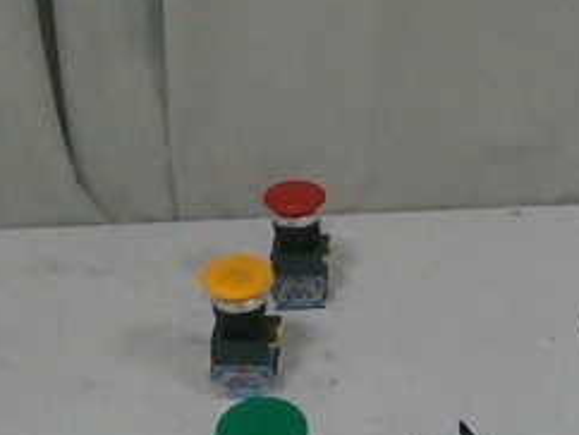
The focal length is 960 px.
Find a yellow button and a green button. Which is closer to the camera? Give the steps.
Yellow button: at (238, 278), depth ≈ 50.0 cm
Green button: at (264, 431), depth ≈ 39.0 cm
Depths: 39.0 < 50.0
Closer to the camera: green button
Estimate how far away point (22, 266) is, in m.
0.66
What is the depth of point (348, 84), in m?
0.64
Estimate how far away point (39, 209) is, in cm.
68.9
